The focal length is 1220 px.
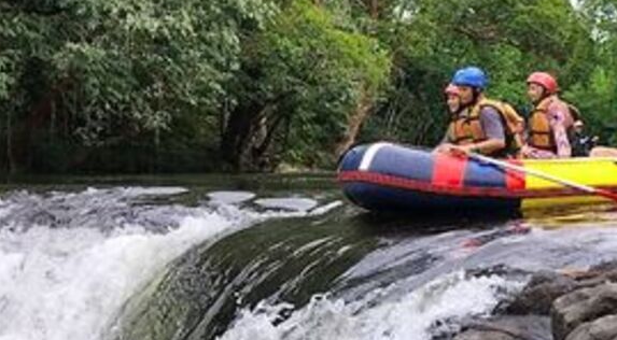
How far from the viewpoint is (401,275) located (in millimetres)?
6838

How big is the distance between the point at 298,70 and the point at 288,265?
1455 cm

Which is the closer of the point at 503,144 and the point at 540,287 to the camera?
the point at 540,287

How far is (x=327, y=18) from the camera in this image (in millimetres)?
22652

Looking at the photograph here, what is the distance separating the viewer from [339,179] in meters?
9.44

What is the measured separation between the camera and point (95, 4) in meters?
16.4

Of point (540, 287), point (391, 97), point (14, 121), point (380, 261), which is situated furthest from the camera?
point (391, 97)

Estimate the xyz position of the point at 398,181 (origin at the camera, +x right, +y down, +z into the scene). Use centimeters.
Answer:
(68, 8, 912)

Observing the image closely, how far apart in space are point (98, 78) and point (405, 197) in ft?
28.9

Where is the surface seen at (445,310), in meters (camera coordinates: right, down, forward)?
(0.65, 0.67, 5.78)

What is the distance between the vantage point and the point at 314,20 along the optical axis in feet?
72.0

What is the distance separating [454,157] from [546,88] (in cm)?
195

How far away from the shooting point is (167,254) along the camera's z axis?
9152mm

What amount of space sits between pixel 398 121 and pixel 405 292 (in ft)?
97.3

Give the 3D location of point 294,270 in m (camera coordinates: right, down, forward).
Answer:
(-0.08, 0.62, 7.57)

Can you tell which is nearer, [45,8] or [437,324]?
[437,324]

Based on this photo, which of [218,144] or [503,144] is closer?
[503,144]

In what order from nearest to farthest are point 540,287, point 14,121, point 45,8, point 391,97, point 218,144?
point 540,287 → point 45,8 → point 14,121 → point 218,144 → point 391,97

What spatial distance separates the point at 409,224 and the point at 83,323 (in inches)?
95.7

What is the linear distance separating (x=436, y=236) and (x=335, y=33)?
14.2 m

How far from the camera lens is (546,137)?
11333 mm

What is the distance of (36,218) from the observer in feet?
34.4

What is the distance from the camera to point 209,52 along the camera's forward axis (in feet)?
59.3
